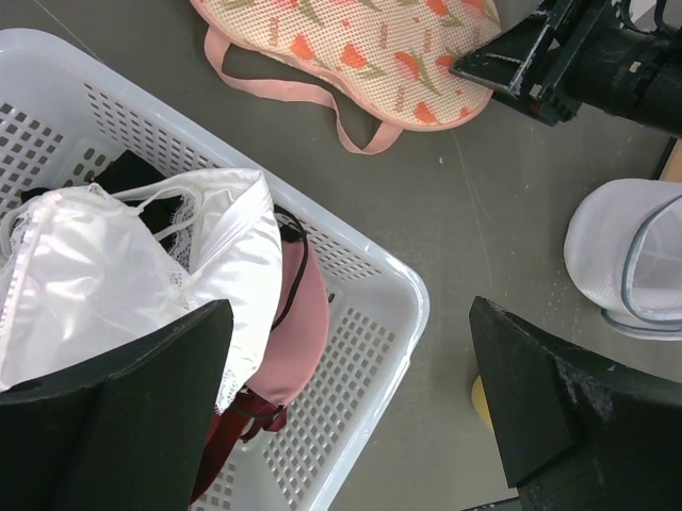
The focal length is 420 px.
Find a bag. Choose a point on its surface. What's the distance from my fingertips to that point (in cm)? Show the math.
Where the fingertips would meet: at (349, 309), depth ≈ 14.9 cm
Bag: at (623, 238), depth ≈ 41.2 cm
Forward = object depth - fingertip depth = 41.2 - 14.9 = 26.3 cm
Right of the fingertips ≈ 27.7 cm
Down from the fingertips ≈ -3.6 cm
Straight-line distance = sqrt(forward^2 + right^2 + down^2) = sqrt(26.3^2 + 27.7^2 + (-3.6)^2) = 38.4 cm
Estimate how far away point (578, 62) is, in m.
0.314
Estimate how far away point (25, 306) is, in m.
0.282
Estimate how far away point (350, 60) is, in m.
0.358
